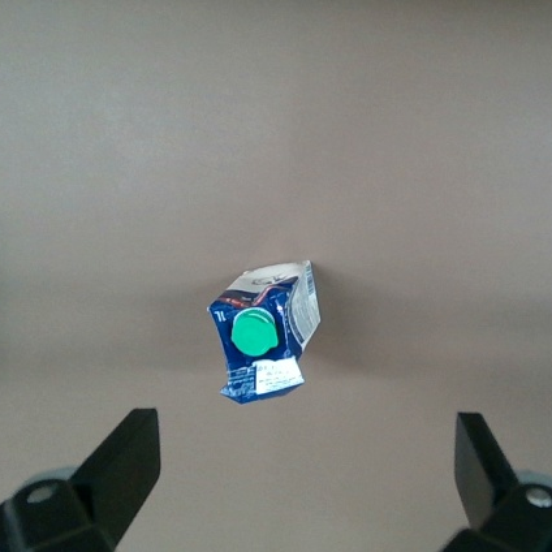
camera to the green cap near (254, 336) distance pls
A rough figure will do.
35 centimetres
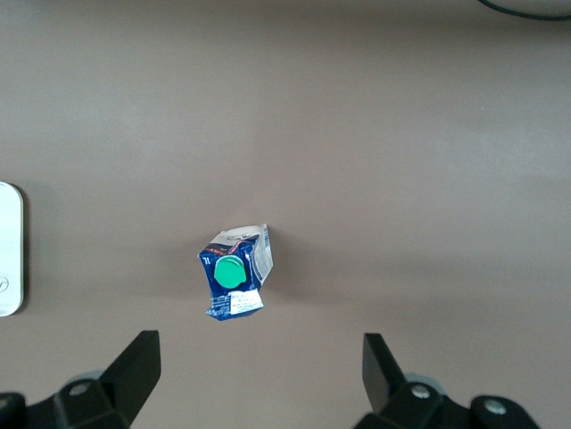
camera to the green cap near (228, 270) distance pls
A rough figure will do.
35 centimetres
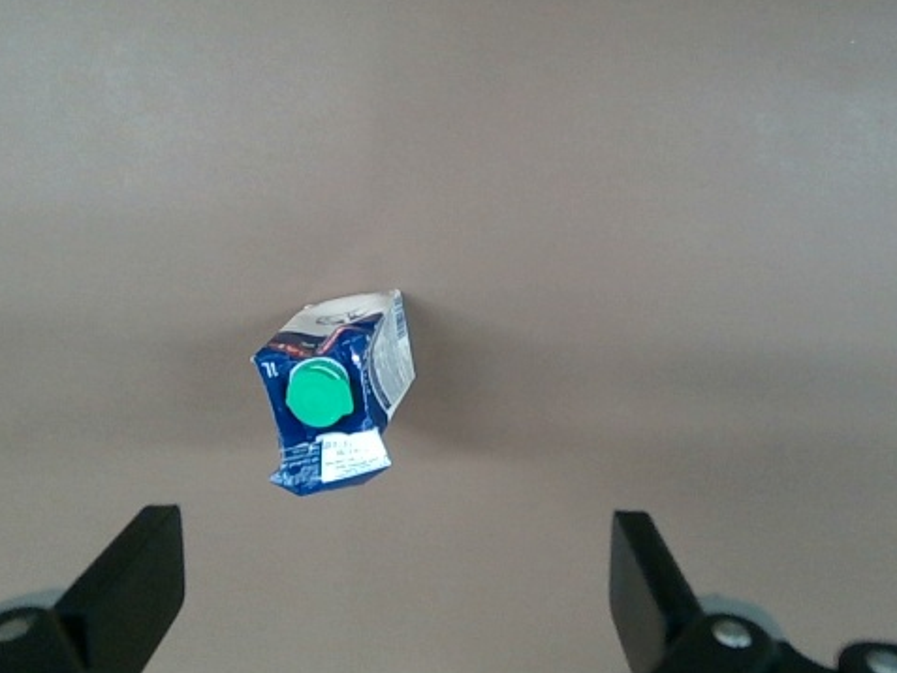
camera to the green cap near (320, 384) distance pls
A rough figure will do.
35 centimetres
